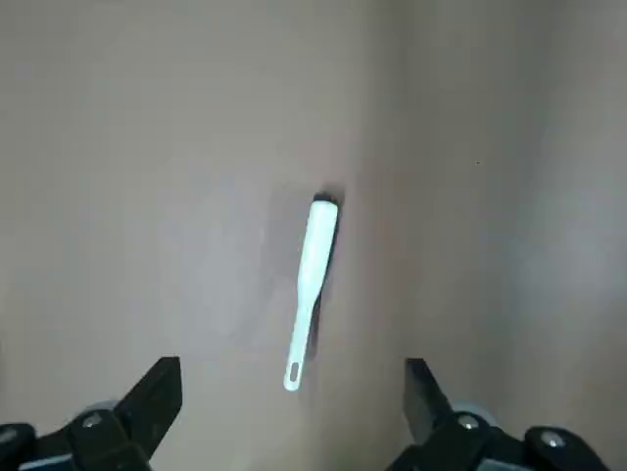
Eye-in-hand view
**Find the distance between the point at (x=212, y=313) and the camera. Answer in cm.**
That's 61.5 cm.

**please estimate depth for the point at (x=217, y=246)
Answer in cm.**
The camera is 59.6 cm from the point at (x=217, y=246).

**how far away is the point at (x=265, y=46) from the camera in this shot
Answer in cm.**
It's about 54.5 cm away.

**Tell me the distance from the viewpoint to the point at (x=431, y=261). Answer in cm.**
Looks like 60.2 cm.

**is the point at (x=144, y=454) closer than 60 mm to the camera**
no

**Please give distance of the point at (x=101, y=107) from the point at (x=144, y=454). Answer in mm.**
~585 mm

